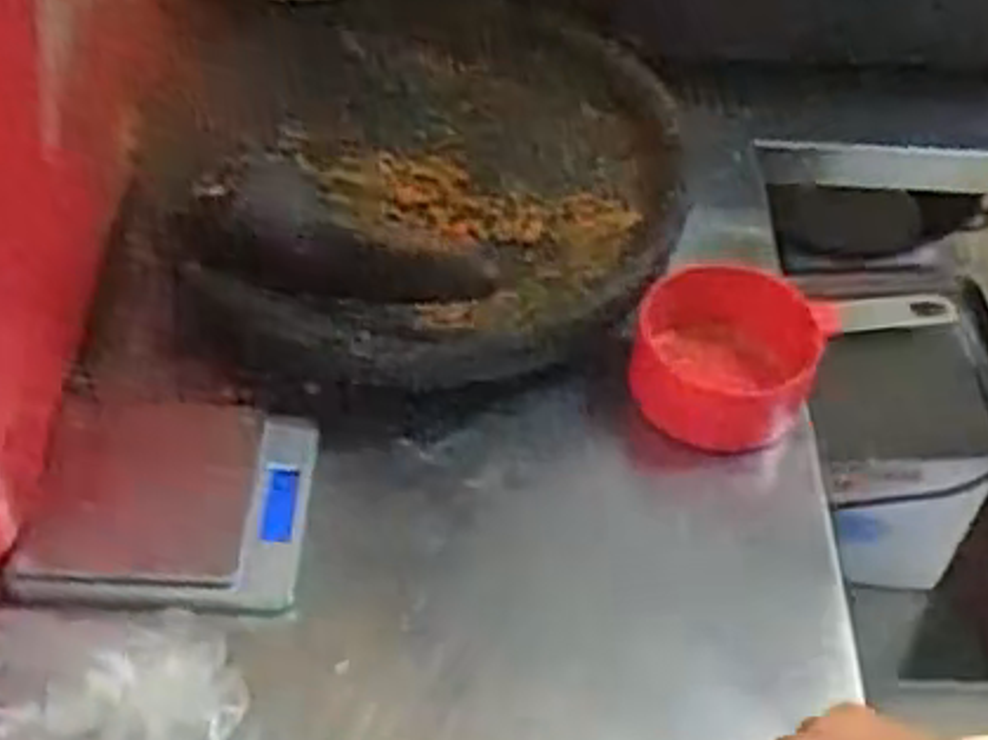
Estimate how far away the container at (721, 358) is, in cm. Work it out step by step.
Opposite edges: (633, 329), (840, 328)
True size ~ 10.5 cm
Apparent size = sqrt((840 - 633)**2 + (329 - 328)**2) = 207 px
Focal length ~ 1330 px
Depth = focal length * true size / apparent size = 1330 * 10.5 / 207 = 67.5 cm
